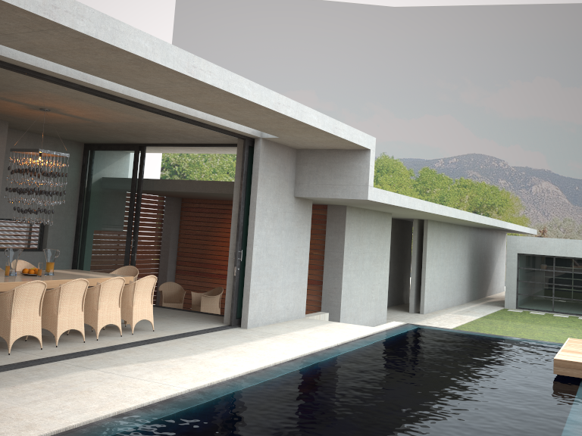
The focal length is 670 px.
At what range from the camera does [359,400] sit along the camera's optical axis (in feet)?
23.6

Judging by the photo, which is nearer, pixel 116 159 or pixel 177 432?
pixel 177 432

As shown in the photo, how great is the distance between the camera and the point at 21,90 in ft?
28.0

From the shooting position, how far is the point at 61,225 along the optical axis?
1398 cm

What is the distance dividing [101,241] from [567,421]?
9885 mm

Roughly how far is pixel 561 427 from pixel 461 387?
1609 millimetres

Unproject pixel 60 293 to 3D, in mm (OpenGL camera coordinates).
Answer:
(-2962, -960, -8669)

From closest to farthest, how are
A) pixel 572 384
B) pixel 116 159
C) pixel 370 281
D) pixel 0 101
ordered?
1. pixel 572 384
2. pixel 0 101
3. pixel 116 159
4. pixel 370 281

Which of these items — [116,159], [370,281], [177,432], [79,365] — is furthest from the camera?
[370,281]

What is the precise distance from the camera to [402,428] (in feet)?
20.5

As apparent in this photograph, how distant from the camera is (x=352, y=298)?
1583 cm

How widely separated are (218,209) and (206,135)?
5523 mm

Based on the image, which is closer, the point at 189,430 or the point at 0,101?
the point at 189,430

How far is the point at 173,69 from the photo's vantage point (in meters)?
6.79

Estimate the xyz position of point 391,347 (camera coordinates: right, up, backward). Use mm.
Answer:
(1579, -2019, -10802)

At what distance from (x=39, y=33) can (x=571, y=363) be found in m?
7.71

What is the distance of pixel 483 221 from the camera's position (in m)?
22.0

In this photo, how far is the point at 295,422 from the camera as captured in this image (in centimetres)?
621

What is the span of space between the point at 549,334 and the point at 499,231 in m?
14.0

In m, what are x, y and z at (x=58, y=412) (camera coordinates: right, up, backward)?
(-2.02, -1.68, -5.96)

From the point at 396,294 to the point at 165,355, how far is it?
16.0 meters

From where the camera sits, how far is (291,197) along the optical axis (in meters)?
12.7
